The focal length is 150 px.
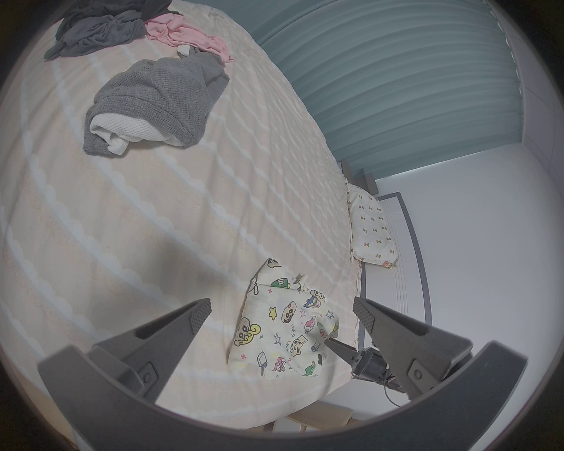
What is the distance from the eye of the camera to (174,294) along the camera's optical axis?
0.508 ft

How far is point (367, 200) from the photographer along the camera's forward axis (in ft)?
3.690

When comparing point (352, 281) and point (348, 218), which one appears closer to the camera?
point (352, 281)

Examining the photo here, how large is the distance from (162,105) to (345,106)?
1.424 metres

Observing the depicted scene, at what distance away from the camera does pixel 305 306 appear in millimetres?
313

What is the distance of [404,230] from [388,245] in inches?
10.49

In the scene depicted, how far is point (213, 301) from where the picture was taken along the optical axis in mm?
193

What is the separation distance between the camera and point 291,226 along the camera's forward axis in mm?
399

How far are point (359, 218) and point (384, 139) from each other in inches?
35.73

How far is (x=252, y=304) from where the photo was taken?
0.222 metres

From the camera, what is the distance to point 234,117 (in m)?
0.307

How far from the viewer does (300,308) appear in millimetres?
295

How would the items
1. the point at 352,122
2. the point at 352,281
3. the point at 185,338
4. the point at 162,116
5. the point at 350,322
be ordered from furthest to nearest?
the point at 352,122 → the point at 352,281 → the point at 350,322 → the point at 162,116 → the point at 185,338

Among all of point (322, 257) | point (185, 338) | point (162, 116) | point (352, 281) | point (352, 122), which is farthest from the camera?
point (352, 122)

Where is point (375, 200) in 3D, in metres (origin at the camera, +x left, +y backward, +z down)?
(-0.817, -1.183, -0.221)

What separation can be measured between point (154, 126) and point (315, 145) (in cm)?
79.9

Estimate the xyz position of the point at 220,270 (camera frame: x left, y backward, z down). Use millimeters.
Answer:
(90, -215, 67)

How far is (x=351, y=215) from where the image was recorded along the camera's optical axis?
1.016 meters

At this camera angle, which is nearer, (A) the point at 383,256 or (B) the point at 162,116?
(B) the point at 162,116

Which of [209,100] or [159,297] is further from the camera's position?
[209,100]

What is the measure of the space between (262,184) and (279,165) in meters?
0.117

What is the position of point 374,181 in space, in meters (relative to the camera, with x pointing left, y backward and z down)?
(-1.005, -1.436, -0.477)

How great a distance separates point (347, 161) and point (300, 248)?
4.811ft
